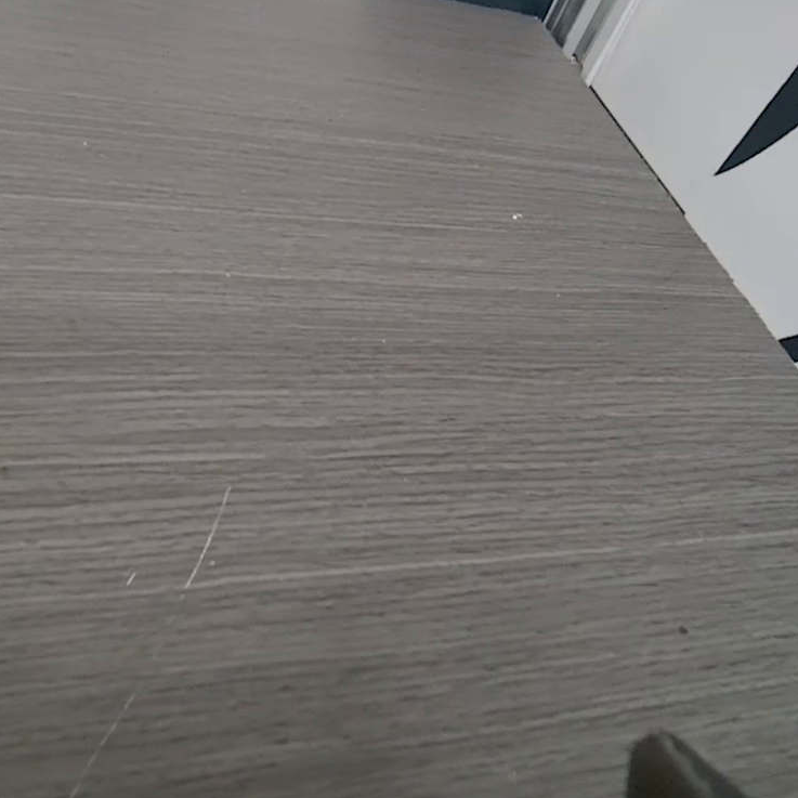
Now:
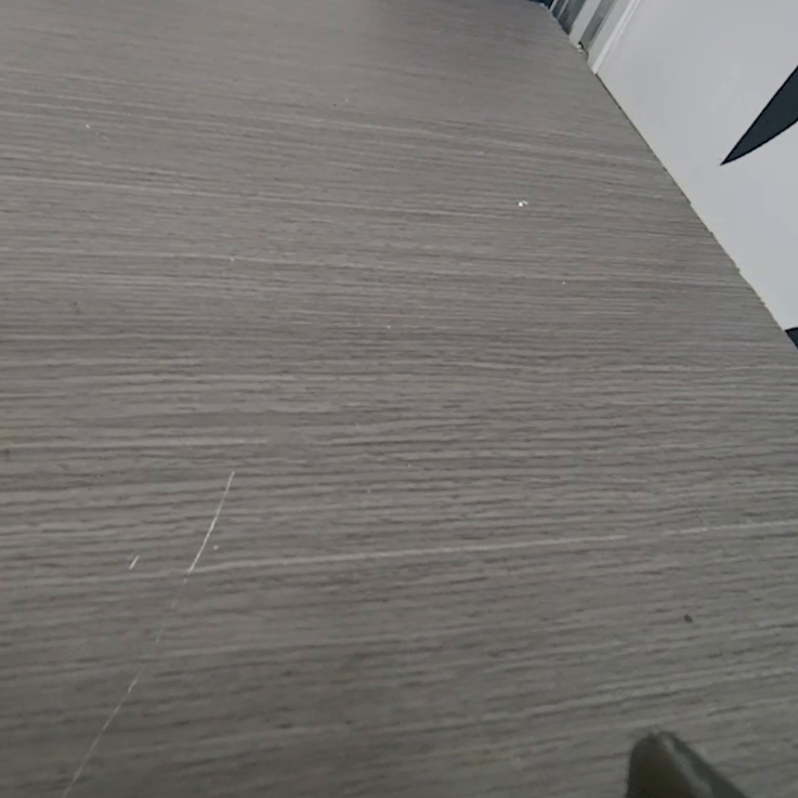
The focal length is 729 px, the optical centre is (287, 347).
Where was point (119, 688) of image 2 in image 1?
[116, 704]
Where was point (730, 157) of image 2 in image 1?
[723, 168]
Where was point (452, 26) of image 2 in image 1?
[446, 40]
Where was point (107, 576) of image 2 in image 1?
[104, 593]
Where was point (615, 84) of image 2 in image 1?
[609, 96]
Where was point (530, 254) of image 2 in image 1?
[524, 267]
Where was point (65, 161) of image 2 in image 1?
[62, 179]
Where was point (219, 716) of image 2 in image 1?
[215, 732]
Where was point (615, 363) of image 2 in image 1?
[609, 374]
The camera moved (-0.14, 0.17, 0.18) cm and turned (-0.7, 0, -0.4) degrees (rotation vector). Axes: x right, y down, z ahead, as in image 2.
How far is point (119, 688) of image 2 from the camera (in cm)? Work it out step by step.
In image 1: (116, 704)
Lens distortion: small, but non-square pixels can throw off triangulation
Depth ~ 14.8 cm
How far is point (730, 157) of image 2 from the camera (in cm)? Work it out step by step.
In image 1: (723, 168)
Lens distortion: small, but non-square pixels can throw off triangulation
Depth ~ 38.7 cm
